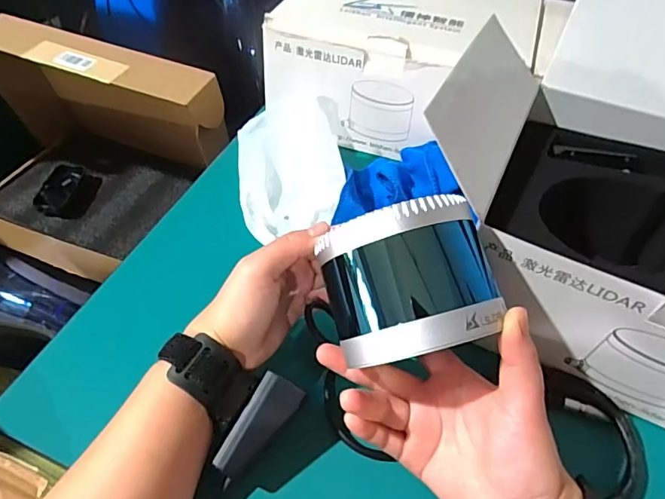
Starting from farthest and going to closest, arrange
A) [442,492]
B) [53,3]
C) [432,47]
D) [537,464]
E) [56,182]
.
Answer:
[53,3] → [56,182] → [432,47] → [442,492] → [537,464]

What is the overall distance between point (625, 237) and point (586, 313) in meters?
0.140

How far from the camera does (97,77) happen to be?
0.625 meters

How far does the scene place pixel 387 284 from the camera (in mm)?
289

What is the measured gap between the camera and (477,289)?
28.1 centimetres

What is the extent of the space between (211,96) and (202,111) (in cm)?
2.7

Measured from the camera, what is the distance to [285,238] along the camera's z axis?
31.1cm

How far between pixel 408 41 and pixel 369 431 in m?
0.359

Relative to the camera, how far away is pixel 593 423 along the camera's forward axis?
0.363m

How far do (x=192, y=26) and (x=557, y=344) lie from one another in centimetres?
123.6

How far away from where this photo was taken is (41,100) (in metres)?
0.829

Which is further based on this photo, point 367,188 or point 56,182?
point 56,182

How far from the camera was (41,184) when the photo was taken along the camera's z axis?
80.4cm

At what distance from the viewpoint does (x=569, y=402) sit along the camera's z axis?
1.214 ft

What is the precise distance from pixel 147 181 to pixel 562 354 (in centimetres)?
73.7

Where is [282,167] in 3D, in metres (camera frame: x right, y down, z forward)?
(-0.052, -0.084, 0.488)

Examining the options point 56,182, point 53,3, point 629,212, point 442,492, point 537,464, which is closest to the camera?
point 537,464

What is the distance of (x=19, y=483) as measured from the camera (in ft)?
0.955

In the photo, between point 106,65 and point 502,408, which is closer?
point 502,408

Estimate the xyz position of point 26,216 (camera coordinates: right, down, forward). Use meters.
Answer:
(-0.512, -0.055, 0.769)

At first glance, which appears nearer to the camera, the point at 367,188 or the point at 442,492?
the point at 442,492

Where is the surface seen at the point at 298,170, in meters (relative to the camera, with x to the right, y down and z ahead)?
(-0.035, -0.080, 0.486)

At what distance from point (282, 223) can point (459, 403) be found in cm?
22.9
